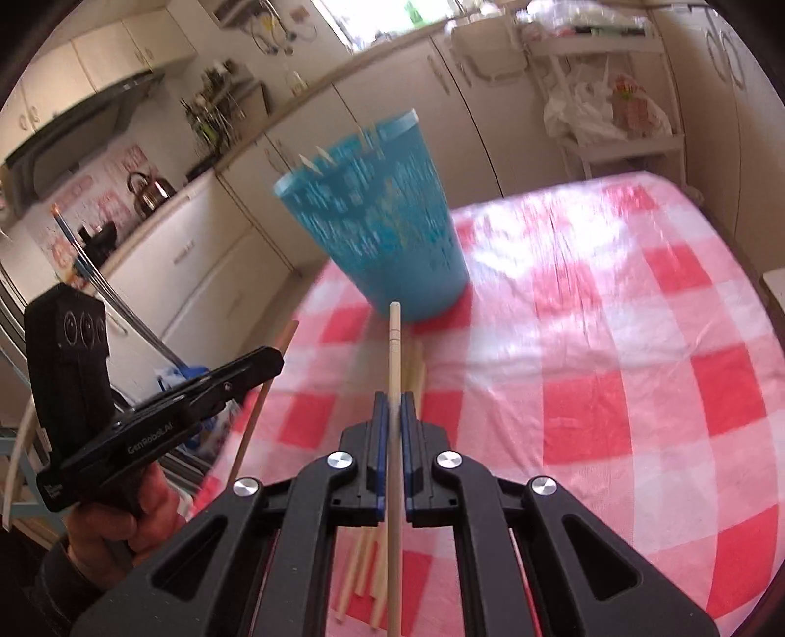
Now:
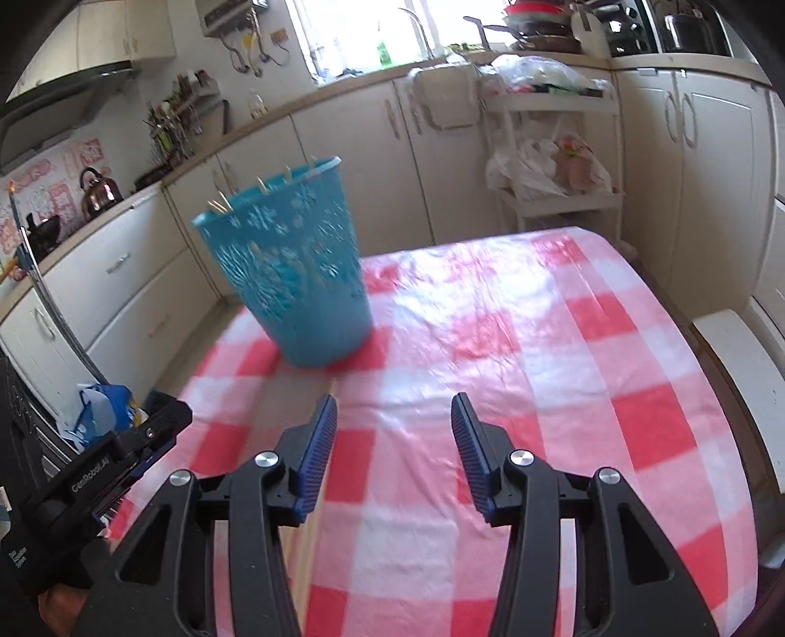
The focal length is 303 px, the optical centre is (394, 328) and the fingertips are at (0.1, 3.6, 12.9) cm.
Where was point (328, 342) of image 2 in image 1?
[424, 299]
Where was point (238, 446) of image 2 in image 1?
[325, 417]
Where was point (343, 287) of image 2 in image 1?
[435, 242]
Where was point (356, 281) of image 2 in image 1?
[447, 236]
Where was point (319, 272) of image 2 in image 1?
[409, 228]
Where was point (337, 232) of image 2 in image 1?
[424, 186]
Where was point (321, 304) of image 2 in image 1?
[414, 261]
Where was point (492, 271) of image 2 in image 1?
[566, 222]
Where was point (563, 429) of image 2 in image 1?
[645, 389]
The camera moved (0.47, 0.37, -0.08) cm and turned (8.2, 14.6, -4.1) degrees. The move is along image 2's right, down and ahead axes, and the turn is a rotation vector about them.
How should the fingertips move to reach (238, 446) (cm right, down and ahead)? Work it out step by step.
Same point in image 1: (325, 417)
Lens distortion: too large to triangulate
Depth ≈ 21.3 cm
Right of the camera ≈ -12.9 cm
Down from the camera ≈ 9.8 cm
Offset = (right, down, depth) - fingertips = (-12.9, 9.8, 21.3) - (0.1, 3.6, 12.9) = (-13.0, 6.2, 8.4) cm
Between the fingers? no
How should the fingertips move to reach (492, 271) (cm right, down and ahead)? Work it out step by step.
Same point in image 1: (566, 222)
Lens distortion: too large to triangulate
Depth ≈ 31.1 cm
Right of the camera ≈ 10.6 cm
Down from the camera ≈ -6.2 cm
Offset = (right, down, depth) - fingertips = (10.6, -6.2, 31.1) - (0.1, 3.6, 12.9) = (10.5, -9.8, 18.2) cm
Between the fingers? no
